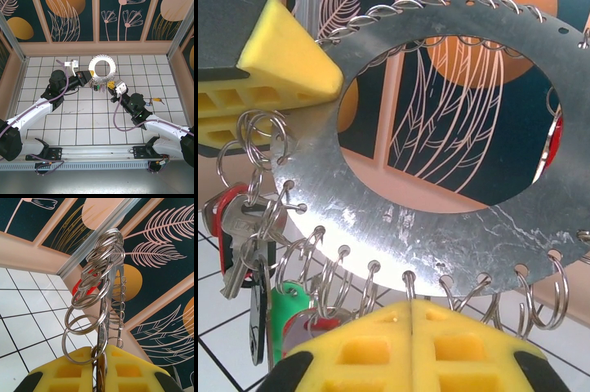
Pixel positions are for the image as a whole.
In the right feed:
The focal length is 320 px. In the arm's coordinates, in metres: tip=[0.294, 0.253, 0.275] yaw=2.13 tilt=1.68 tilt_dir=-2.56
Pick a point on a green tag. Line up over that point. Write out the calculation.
Green tag: pixel (293, 296)
Where the gripper would land: (412, 318)
Gap right in the image: about -0.044 m
Gap up in the image: about 0.030 m
Image right, in the arm's axes = (cos(yaw), sin(yaw)) = (cos(2.13), sin(2.13)) = (-0.531, 0.848)
Image up, in the arm's axes = (-sin(yaw), cos(yaw)) = (-0.848, -0.531)
Move = gap right * image right + gap up * image up = -0.044 * (-0.531, 0.848) + 0.030 * (-0.848, -0.531) = (-0.002, -0.053) m
Target = tip + move = (0.294, 0.253) + (-0.002, -0.053) = (0.292, 0.200) m
Distance to move = sqrt((-0.002)^2 + (-0.053)^2) = 0.053 m
Lined up to begin with (within 0.02 m)? 0.053 >= 0.02, so no
